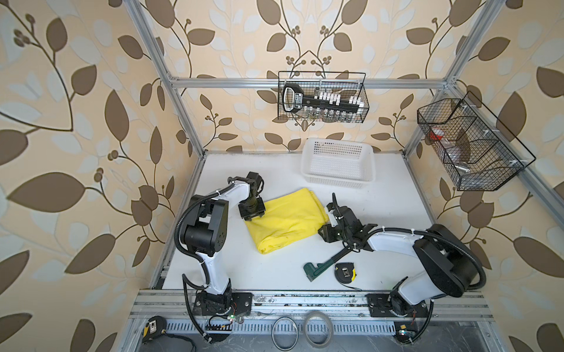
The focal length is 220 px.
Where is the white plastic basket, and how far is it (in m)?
(331, 162), 1.183 m
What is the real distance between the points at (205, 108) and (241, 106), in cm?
18.1
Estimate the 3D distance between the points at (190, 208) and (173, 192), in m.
0.619
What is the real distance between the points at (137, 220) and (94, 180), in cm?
21.8
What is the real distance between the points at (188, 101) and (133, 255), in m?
0.683
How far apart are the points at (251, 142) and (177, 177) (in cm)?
41.8
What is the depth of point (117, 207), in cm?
68.0
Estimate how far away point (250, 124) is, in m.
1.121
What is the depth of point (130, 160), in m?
0.741
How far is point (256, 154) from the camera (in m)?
1.233
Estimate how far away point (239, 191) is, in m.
0.656
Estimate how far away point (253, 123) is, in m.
1.121
